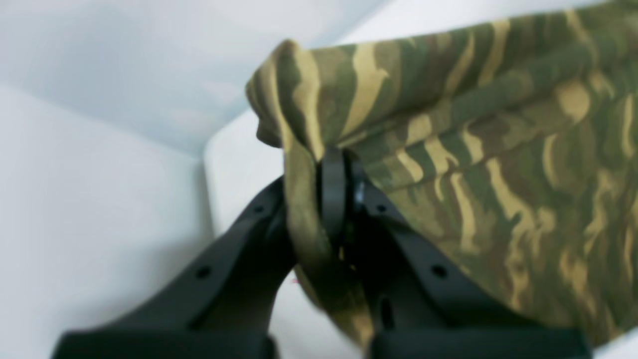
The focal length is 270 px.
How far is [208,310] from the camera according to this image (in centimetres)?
5.3

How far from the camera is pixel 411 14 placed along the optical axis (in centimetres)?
48.6

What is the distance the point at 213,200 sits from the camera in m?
0.678

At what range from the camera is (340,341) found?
1.320 ft

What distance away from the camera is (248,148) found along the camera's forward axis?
64.4 cm

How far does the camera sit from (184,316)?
51 mm

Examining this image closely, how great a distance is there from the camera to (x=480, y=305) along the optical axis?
0.053 m

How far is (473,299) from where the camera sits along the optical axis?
5.4 cm
